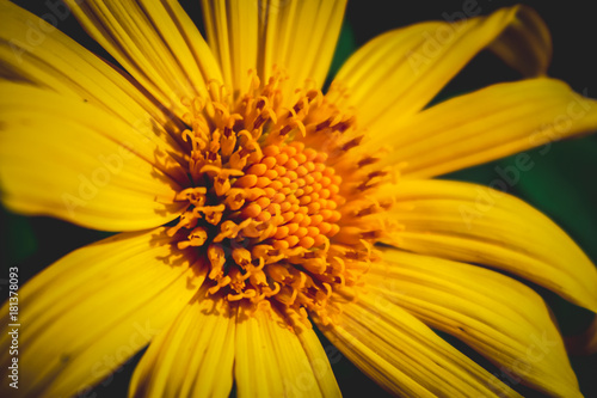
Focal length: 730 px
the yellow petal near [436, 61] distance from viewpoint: 9 centimetres
